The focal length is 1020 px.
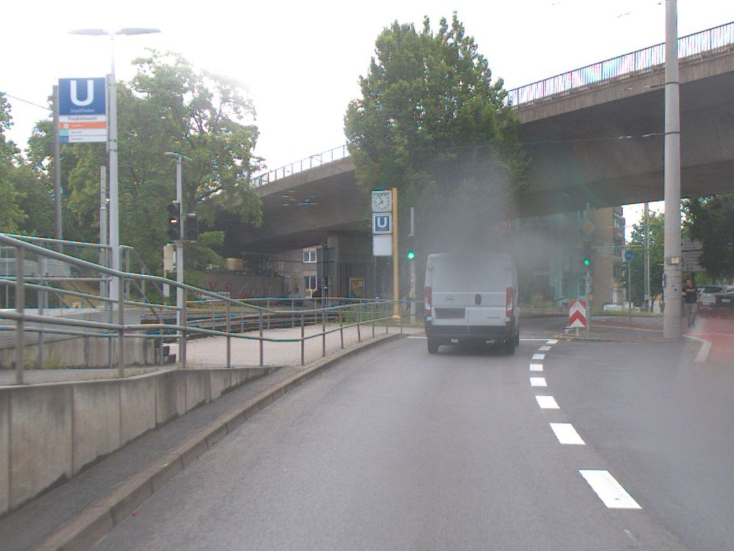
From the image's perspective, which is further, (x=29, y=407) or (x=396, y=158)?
(x=396, y=158)

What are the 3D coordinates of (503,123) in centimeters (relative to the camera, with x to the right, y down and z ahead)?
(656, -693, 4905)

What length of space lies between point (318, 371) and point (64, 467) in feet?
34.0

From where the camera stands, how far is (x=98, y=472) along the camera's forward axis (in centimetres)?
760

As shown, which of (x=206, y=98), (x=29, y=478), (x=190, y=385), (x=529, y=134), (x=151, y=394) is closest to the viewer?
(x=29, y=478)

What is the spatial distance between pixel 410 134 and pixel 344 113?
2.84m

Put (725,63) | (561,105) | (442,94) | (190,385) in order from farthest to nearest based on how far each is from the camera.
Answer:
1. (561,105)
2. (442,94)
3. (725,63)
4. (190,385)

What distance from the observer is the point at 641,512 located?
711 centimetres

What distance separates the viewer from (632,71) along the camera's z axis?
41754mm

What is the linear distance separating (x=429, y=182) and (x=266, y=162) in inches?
1273

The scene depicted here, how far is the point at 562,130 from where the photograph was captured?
49009 mm

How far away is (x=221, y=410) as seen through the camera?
11.4 m

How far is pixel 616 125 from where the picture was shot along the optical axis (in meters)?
47.1

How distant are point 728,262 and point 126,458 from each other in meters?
58.9

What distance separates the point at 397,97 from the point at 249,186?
33727 mm

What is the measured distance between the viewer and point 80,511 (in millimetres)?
6309

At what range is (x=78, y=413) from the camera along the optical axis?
7.35 m

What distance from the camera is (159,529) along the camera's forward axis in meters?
6.53

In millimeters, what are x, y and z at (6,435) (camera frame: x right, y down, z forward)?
(-2064, 875, 5962)

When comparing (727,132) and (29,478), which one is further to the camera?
(727,132)

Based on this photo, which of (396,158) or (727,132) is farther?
(727,132)

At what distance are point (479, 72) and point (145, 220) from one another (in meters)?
28.2

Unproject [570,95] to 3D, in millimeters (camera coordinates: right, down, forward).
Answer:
(9095, -7670, 45466)
